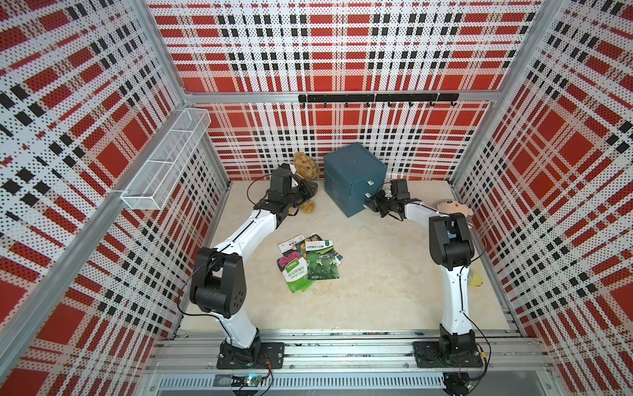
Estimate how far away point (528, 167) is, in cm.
81.6
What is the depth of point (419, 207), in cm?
76.6
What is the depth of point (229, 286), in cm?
46.4
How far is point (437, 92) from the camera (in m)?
0.901
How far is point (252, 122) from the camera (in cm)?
103.0
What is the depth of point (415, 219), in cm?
77.3
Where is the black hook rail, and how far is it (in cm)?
(453, 98), 90.9 cm
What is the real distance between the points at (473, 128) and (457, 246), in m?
0.682
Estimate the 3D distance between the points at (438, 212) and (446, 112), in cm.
54.4
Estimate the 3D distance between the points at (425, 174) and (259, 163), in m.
0.856
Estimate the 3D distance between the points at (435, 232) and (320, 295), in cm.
47.1
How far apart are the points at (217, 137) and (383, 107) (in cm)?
73.1
